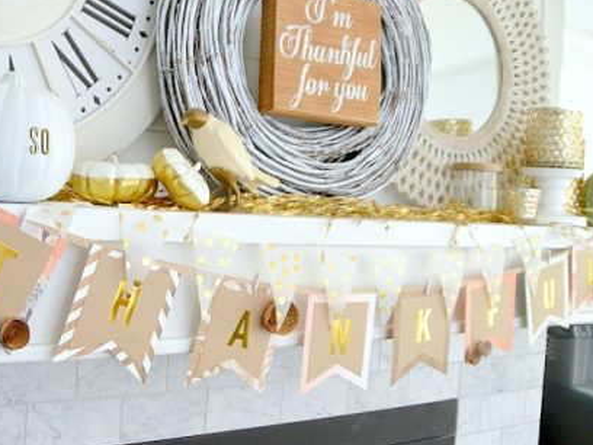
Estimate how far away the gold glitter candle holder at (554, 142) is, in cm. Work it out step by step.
Opposite edges: (554, 106), (554, 168)
Real size ≈ 13.3 cm
Size in the image = 168 − 106 = 62 px
Focal length ≈ 680 px
Depth = focal length × real size / size in the image = 680 × 13.3 / 62 = 145.9 cm
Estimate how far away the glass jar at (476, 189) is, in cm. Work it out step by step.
Opposite edges: (478, 162), (478, 210)
Real size ≈ 9.9 cm
Size in the image = 210 − 162 = 48 px
Depth = focal length × real size / size in the image = 680 × 9.9 / 48 = 140.2 cm
